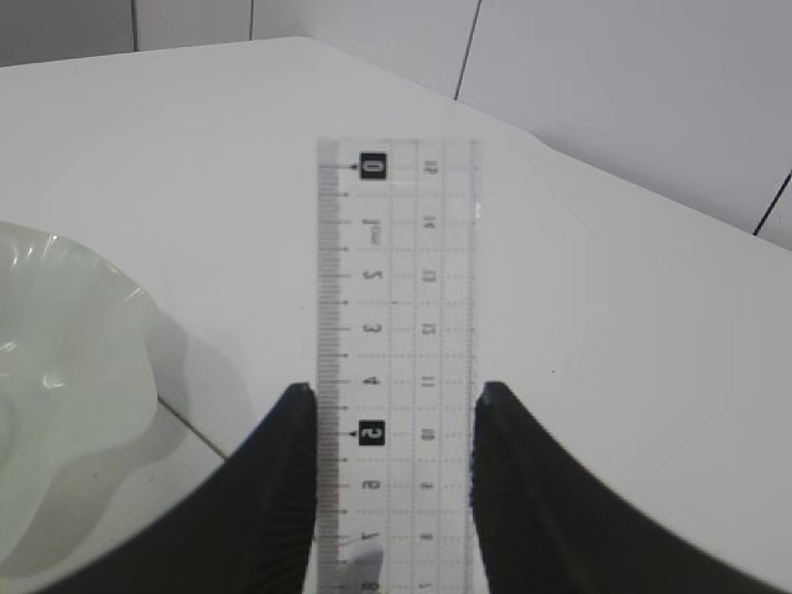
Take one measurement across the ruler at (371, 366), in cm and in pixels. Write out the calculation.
Actual size ≈ 3.2 cm
Edges: (317, 366), (473, 367)
Size in pixels = √((473 − 317)² + (367 − 366)²) = 156 px
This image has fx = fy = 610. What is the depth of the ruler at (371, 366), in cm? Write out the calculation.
Depth = focal length × actual size / size in pixels = 610 × 3.2 / 156 = 12.5 cm
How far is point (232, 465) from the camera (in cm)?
8.6
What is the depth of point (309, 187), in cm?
54.9
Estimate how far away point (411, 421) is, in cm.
12.3
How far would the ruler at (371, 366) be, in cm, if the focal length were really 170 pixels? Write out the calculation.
Depth = focal length × actual size / size in pixels = 170 × 3.2 / 156 = 3.5 cm
